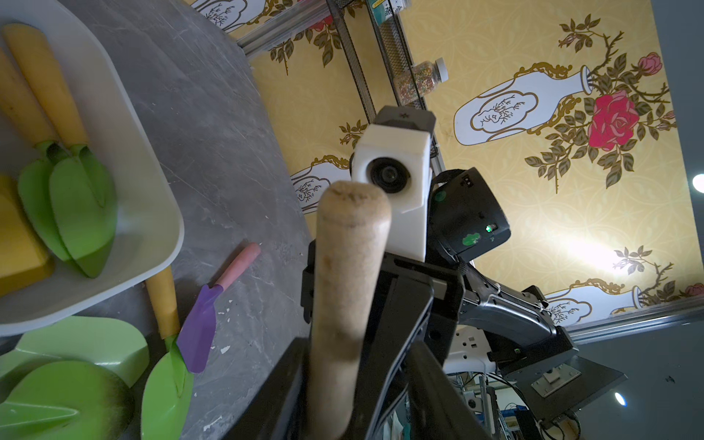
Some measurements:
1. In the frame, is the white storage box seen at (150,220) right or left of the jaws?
Left.
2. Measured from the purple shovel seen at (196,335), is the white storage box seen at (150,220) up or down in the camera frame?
Up.
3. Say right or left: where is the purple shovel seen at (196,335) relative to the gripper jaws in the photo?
Left.
